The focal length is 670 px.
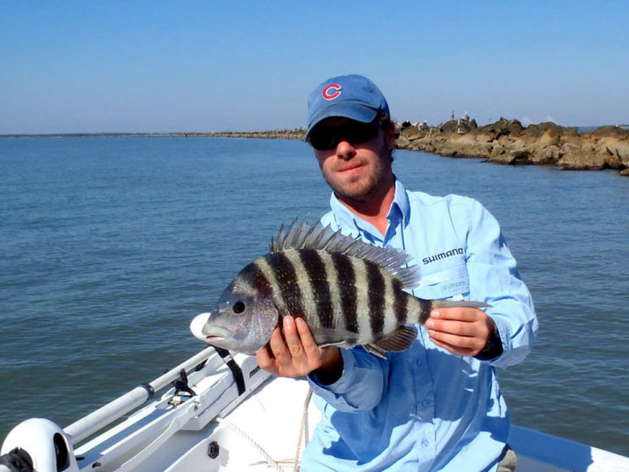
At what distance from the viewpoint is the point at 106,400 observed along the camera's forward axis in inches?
321

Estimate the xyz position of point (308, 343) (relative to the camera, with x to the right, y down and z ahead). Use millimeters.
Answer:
(-16, 335, 2114)

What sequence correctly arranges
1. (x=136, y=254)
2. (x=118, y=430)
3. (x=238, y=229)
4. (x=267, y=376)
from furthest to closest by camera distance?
(x=238, y=229), (x=136, y=254), (x=267, y=376), (x=118, y=430)

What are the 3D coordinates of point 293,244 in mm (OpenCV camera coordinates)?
(-70, 31, 2307)

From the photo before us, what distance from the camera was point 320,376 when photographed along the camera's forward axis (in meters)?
2.30

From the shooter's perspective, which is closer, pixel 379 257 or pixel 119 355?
pixel 379 257

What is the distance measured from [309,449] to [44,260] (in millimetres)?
13937

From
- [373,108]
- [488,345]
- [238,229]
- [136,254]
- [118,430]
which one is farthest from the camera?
[238,229]

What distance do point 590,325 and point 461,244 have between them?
8.05 meters

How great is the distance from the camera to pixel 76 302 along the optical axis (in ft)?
39.4

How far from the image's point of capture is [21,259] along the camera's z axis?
15467 millimetres

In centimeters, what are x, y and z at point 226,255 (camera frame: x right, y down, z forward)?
(-199, 43, 1530)

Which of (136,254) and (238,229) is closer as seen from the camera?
(136,254)

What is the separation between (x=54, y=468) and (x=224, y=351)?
150cm

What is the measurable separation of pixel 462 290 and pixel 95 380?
7.26 meters

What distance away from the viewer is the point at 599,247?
50.6 ft

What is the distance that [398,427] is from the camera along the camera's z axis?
2408mm

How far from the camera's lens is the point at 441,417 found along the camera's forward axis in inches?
94.7

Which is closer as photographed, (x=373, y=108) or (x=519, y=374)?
(x=373, y=108)

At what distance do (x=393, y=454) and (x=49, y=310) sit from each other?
10.2 m

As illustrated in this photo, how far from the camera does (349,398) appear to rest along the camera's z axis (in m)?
2.31

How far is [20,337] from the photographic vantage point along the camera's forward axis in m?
10.2

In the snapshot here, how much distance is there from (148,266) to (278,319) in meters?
12.8
